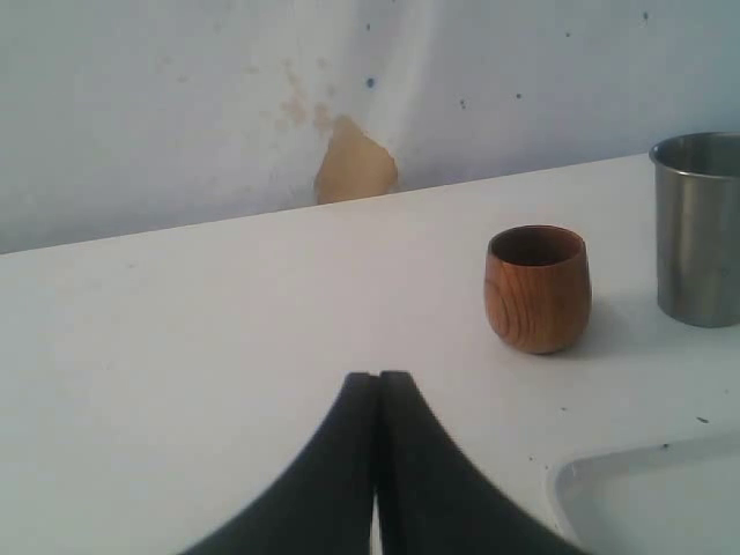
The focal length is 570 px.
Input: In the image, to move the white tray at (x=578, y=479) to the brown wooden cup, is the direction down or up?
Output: Up.
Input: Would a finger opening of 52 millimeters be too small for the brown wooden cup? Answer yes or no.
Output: Yes.
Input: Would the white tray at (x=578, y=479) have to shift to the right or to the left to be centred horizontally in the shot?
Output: Left.
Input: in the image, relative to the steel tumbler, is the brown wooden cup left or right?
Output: Left.
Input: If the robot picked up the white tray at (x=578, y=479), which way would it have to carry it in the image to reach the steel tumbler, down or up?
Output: Up.
